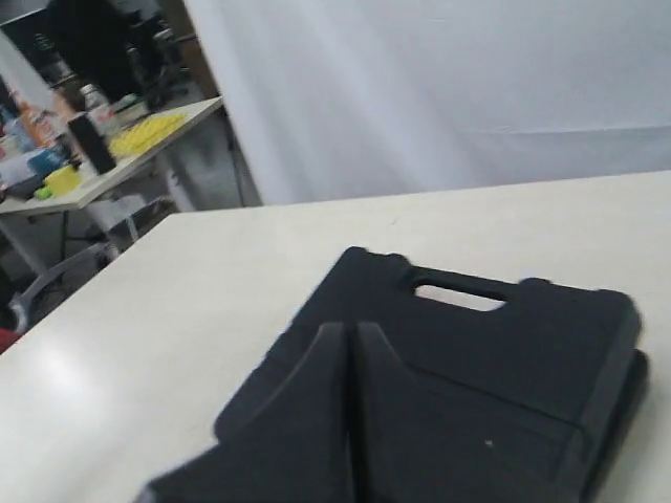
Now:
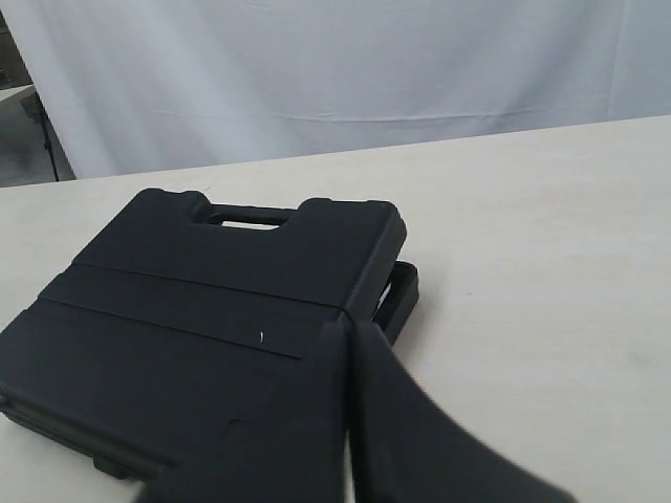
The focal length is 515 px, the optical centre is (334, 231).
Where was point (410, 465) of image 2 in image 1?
on the gripper
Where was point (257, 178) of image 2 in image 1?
[441, 215]
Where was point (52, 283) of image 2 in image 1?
[278, 343]
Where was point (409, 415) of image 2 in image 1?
on the gripper
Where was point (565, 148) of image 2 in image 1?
out of view
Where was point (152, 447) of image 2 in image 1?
out of view
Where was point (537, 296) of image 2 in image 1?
out of view
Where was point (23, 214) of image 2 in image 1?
[228, 241]
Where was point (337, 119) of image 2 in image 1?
[516, 134]
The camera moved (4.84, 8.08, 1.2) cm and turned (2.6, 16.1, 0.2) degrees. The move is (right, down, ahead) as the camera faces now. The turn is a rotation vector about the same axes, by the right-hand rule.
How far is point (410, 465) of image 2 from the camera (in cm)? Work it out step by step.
In image 1: it moves with the camera, so can't triangulate
Estimated depth ≈ 6.2 cm
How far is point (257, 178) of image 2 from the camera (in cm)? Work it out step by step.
In image 1: (441, 215)
Lens distortion: small
With the camera's turn undone = (441, 215) rotated by (-2.6, -16.1, -0.2) degrees = (295, 238)
Disparity in y = 238 − 178 = 60 px
Pixels from centre = 238 − 231 = 7 px
Depth = (focal length × move down − pixels from centre × move ahead) / disparity = (515 × 8.08 − 7 × 1.2) / 60 = (4161.2 − 8.4) / 60 = 4152.8 / 60 = 69.2 cm
